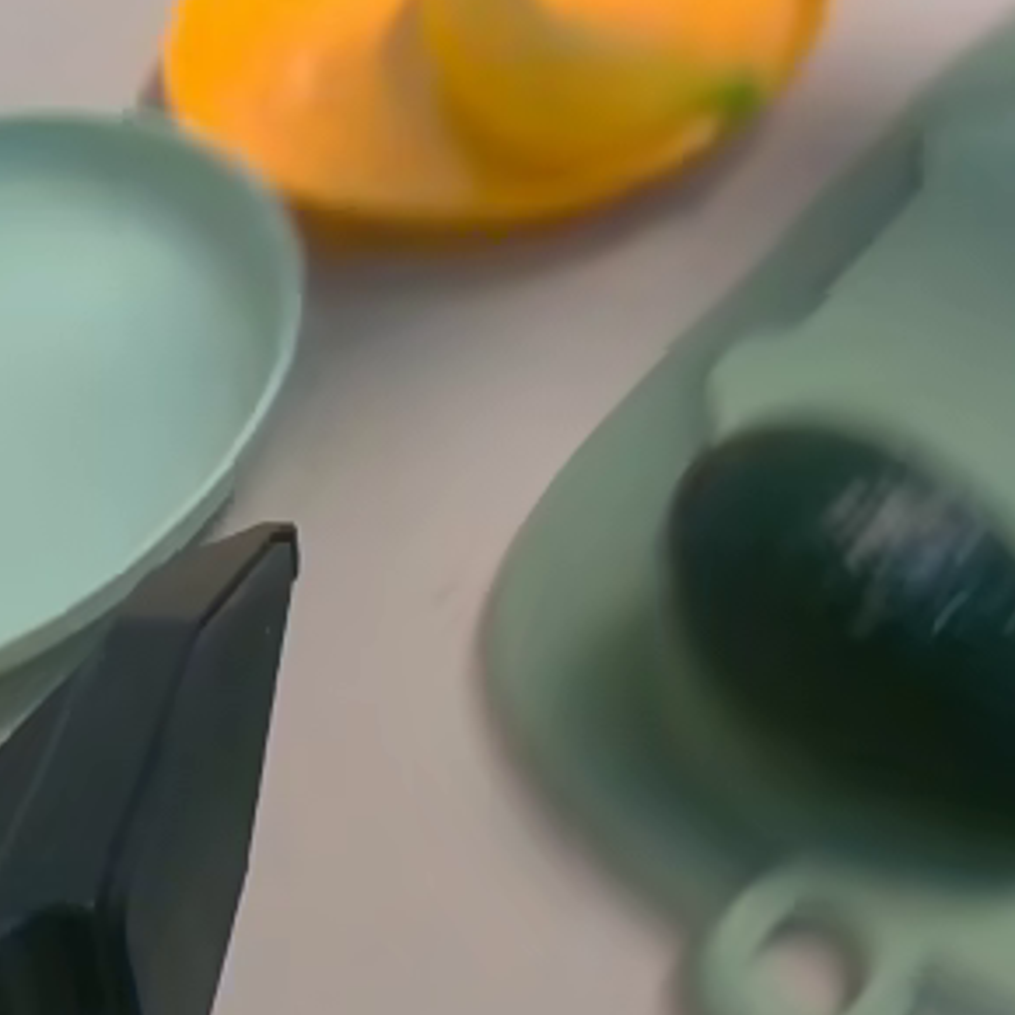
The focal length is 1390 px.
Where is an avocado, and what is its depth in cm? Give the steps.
Location: (855, 607)
Edges: (820, 757), (968, 499)
Span in the image = √((968 - 820)² + (757 - 499)²) = 297 px
Actual span ≈ 5.0 cm
Distance = focal length · actual span / span in the image = 1390 · 5.0 / 297 = 23.4 cm
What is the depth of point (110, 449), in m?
0.346
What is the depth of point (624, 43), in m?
0.363
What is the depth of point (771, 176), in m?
0.370
